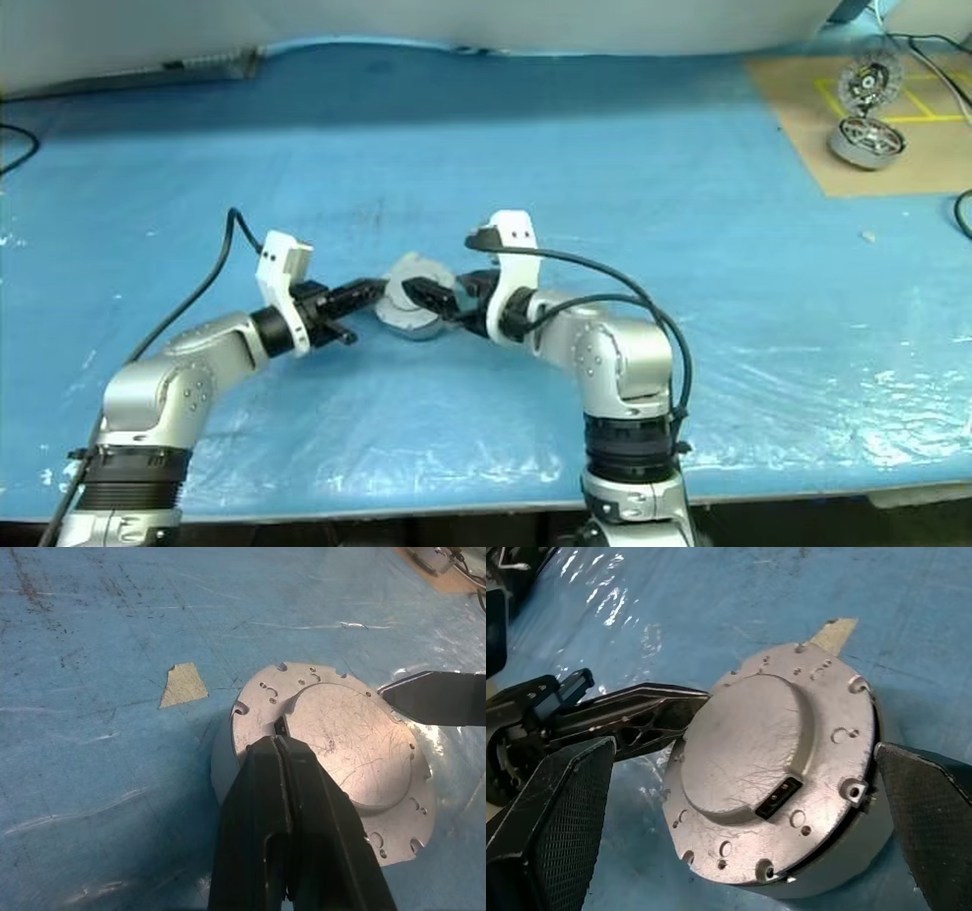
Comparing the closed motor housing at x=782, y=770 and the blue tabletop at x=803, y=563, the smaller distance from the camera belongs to the closed motor housing.
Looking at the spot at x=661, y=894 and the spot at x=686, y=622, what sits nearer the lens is the spot at x=661, y=894.
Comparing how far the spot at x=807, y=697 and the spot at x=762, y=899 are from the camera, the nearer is the spot at x=807, y=697.
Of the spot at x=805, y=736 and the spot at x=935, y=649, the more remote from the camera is the spot at x=935, y=649.
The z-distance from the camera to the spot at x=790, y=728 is 13 cm.
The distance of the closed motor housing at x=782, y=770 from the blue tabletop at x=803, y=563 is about 17 cm.
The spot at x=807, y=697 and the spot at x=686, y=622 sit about 18 cm from each other.
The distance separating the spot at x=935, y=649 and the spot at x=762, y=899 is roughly 13 cm.
